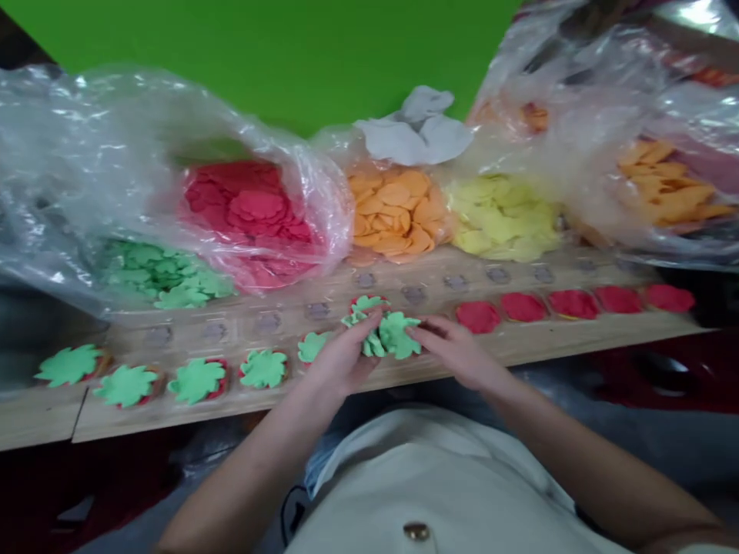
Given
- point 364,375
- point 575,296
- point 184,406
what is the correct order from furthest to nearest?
point 575,296 → point 184,406 → point 364,375

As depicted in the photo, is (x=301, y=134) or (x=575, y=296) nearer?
(x=301, y=134)

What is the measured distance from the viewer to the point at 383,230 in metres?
0.451

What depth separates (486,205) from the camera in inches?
19.31

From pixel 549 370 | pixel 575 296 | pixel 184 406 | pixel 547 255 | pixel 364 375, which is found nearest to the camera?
pixel 364 375

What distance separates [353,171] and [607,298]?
52.6cm

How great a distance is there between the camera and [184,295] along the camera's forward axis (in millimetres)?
387

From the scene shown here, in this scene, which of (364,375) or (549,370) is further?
(549,370)

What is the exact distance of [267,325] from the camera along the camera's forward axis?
394 mm

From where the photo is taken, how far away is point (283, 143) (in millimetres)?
295

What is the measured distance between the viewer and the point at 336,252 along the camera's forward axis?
36.3 cm

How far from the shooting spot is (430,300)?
1.410 feet

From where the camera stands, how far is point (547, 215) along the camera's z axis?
18.21 inches

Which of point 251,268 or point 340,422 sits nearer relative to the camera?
point 251,268

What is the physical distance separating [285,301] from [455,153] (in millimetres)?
432

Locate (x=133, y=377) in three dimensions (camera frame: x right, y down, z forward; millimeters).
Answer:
(-326, 184, 323)

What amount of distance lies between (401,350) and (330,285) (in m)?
0.187

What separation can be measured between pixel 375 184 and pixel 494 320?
37.9 centimetres

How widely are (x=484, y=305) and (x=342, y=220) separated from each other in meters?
0.288

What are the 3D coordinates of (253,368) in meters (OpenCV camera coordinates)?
(-0.165, 0.172, 0.338)

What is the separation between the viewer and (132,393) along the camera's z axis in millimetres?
314

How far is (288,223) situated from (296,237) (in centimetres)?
3.5

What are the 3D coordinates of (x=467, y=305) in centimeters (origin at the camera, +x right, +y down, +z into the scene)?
(15.8, 6.0, 40.0)
